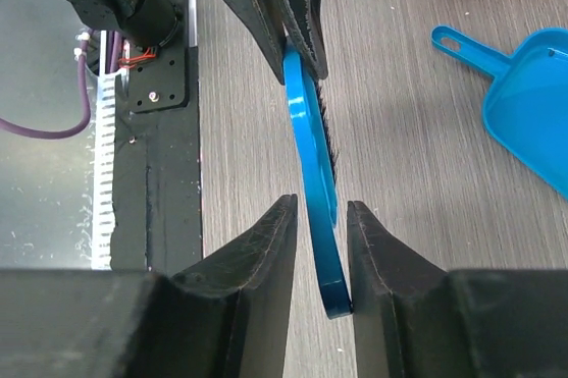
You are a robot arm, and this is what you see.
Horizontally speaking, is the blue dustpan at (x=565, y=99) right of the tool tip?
Yes

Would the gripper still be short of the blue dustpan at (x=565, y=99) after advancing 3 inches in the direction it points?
Yes

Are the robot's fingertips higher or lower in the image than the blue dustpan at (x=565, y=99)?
Lower

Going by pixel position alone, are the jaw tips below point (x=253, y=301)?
No

